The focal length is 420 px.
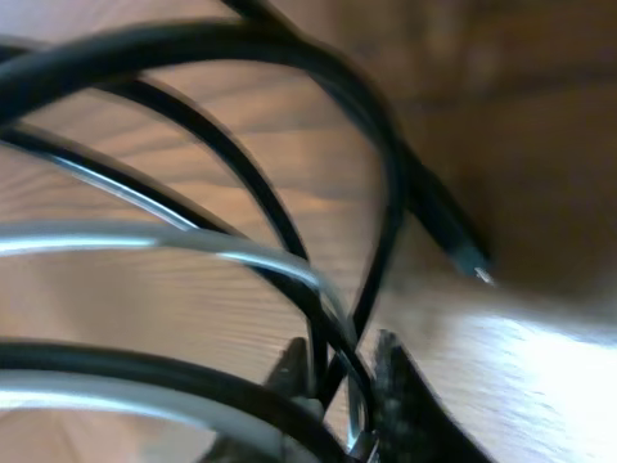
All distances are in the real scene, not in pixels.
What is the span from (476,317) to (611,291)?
30mm

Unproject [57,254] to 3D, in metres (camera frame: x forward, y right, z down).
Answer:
(0.341, -0.197, 0.018)

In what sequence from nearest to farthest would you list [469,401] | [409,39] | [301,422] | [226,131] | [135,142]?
[301,422], [409,39], [469,401], [226,131], [135,142]

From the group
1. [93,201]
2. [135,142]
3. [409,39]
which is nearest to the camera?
[409,39]

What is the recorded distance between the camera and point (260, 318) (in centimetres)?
16.8

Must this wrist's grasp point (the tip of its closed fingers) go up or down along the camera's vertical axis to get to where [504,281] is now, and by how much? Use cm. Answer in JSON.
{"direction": "up", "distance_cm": 2.3}

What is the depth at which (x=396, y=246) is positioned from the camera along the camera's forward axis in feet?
0.352

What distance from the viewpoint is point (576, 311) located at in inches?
3.24

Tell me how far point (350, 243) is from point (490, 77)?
0.190 feet

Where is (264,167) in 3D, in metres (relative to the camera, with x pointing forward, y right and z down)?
(0.133, -0.014, -0.020)

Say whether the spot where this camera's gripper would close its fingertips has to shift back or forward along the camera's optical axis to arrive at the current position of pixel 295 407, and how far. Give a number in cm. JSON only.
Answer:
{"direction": "back", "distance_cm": 3.1}

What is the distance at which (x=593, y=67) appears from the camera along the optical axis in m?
0.066

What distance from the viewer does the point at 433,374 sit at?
11.6 centimetres

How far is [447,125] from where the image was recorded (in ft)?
0.286

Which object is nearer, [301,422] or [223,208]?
[301,422]

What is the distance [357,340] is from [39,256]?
0.373 meters

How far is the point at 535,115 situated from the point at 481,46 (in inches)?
0.65

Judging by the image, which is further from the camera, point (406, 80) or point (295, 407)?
point (406, 80)

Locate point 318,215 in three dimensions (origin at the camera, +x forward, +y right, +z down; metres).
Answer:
(0.124, 0.003, -0.005)

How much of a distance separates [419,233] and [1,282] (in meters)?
0.664

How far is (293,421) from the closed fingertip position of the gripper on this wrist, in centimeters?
3.4

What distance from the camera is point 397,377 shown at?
0.245 ft

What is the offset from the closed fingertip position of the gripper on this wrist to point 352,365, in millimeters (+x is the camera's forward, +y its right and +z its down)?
(7, 5, -1)

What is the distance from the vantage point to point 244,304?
0.564 feet

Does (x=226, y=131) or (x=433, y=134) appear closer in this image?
(x=433, y=134)

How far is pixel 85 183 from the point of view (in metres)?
0.243

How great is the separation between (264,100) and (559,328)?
0.316 feet
